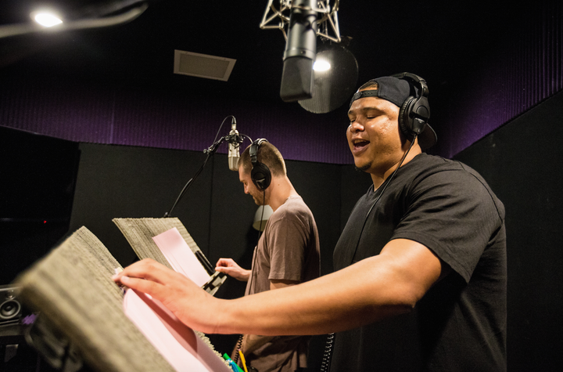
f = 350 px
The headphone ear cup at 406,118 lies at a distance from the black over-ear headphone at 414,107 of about 3 cm.
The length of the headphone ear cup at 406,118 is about 10 cm.
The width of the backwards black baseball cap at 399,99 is 18 cm.
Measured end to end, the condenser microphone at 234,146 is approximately 20 cm.
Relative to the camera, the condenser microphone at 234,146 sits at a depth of 132 cm.
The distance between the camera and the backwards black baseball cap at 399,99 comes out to 87 cm.
